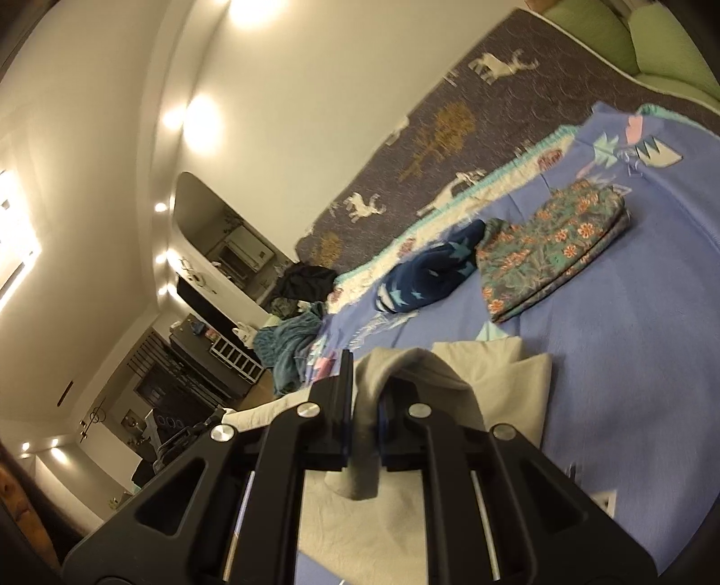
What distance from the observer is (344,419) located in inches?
2.98

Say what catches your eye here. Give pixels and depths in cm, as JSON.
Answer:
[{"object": "folded floral cloth", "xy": [548, 251], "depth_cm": 26.2}]

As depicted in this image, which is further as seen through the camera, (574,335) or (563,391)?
(574,335)

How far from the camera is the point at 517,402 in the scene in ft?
0.600

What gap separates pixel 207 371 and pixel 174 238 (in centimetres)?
237.9

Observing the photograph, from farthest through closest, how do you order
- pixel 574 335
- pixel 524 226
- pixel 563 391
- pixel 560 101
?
1. pixel 560 101
2. pixel 524 226
3. pixel 574 335
4. pixel 563 391

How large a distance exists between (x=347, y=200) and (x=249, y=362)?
149.37 inches

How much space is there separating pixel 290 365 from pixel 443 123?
3.943 feet

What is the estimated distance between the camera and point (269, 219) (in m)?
2.026

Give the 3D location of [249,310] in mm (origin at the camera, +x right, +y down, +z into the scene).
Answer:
(-1399, 319, 3307)

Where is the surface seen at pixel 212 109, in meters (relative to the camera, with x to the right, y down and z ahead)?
(-1.090, -1.299, 1.529)

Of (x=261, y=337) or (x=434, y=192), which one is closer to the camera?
(x=434, y=192)

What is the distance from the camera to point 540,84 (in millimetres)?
614

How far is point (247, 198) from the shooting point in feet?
6.500

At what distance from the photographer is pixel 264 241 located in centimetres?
419.7

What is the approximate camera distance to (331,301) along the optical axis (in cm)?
139.2

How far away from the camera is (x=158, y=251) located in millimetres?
2981

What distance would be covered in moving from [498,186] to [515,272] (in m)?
0.545
